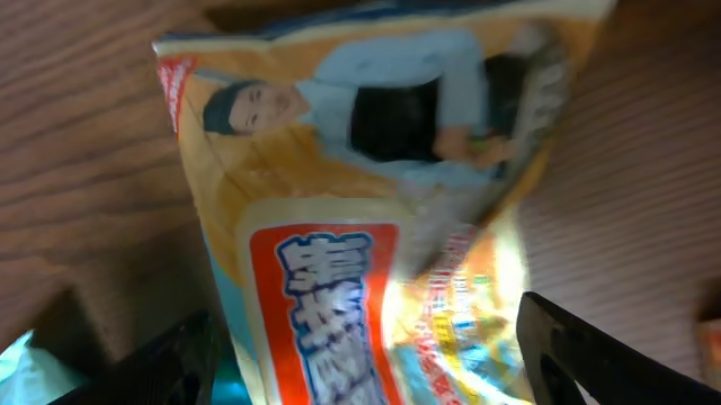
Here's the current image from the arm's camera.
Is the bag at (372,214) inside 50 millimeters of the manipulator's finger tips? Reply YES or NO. YES
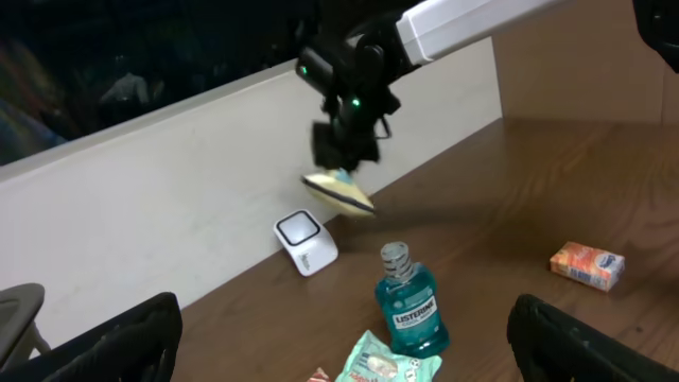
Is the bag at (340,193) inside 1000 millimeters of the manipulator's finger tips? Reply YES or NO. YES
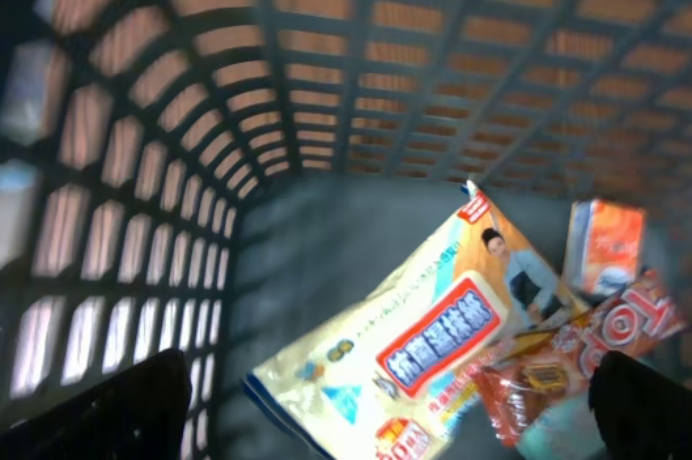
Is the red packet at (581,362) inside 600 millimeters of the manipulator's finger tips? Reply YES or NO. YES
